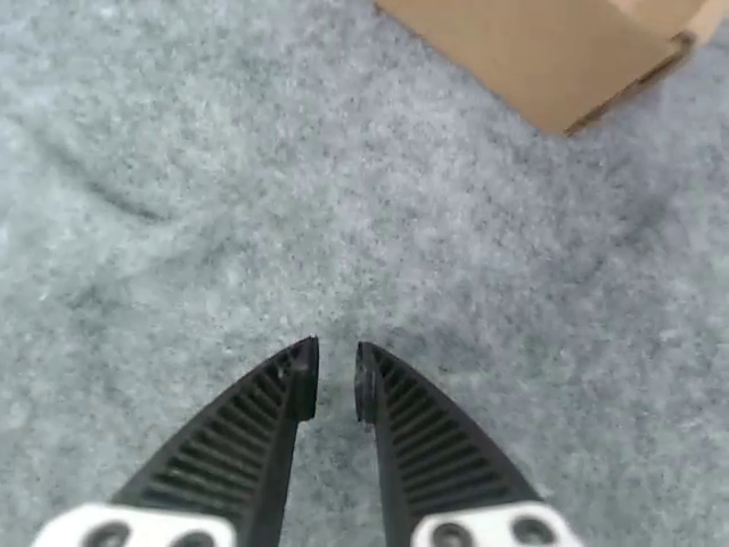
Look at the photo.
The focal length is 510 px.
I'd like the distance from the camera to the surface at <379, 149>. 154 mm.
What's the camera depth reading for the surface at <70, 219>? 142 mm.
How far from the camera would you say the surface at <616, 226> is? 158 mm.
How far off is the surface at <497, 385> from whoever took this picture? 149 mm.
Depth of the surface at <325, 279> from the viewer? 147 mm.
